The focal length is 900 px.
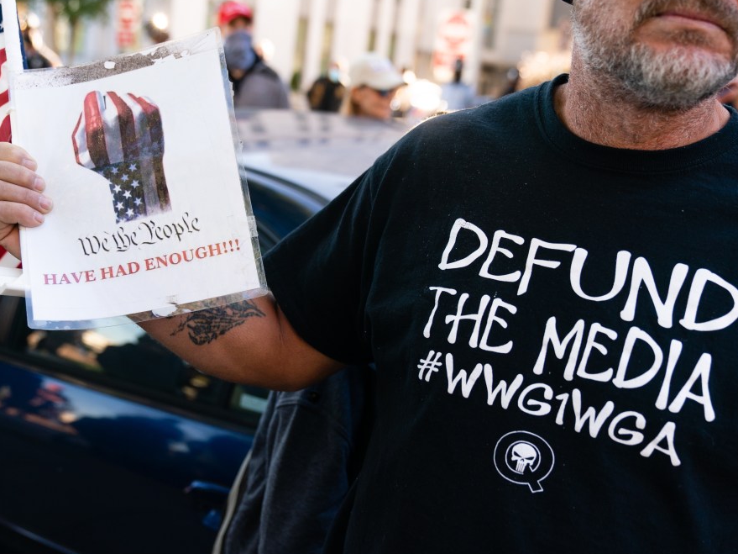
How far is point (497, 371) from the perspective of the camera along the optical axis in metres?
1.33

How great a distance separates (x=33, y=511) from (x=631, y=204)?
1973 millimetres

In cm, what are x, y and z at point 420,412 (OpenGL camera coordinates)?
(8, -21, -139)

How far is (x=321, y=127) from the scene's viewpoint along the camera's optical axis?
3.35 meters

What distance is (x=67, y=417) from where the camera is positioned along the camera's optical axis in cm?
251

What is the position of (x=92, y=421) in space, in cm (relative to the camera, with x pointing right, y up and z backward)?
(-76, -40, -247)

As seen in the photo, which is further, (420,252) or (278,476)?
(278,476)

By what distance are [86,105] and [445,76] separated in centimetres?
1197

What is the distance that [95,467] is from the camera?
7.95ft

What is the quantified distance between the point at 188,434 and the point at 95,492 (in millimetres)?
333

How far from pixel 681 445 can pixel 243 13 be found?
247 inches

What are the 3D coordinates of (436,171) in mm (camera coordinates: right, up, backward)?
(112, 175, -1492)

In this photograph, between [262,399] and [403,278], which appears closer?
[403,278]

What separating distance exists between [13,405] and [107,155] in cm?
141

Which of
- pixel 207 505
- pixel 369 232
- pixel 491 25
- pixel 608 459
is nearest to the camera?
pixel 608 459

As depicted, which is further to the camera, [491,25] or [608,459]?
[491,25]

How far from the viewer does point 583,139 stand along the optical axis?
54.9 inches

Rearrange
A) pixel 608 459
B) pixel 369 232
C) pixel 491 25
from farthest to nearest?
1. pixel 491 25
2. pixel 369 232
3. pixel 608 459

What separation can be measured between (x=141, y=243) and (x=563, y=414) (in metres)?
0.72

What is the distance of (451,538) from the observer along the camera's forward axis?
1348 mm

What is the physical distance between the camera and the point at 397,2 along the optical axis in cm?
3472

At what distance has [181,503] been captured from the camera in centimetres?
228

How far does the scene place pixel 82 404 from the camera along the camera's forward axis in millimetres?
2510
